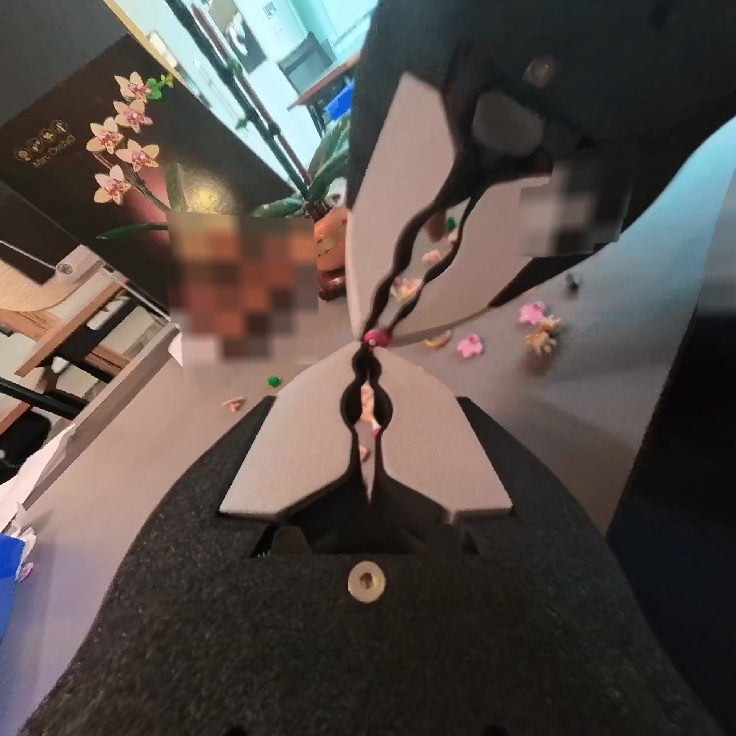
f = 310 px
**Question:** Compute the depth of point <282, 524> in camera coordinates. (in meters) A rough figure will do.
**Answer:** Looks like 0.06 m.

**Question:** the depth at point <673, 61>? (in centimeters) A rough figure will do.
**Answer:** About 7 cm from the camera.

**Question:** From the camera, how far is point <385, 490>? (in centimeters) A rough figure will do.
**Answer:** I'd say 8 cm.

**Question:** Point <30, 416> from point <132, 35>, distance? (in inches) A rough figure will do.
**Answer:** I get 70 in.

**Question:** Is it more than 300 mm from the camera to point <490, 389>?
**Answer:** No.

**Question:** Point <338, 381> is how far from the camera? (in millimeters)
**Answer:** Roughly 102 mm from the viewpoint.

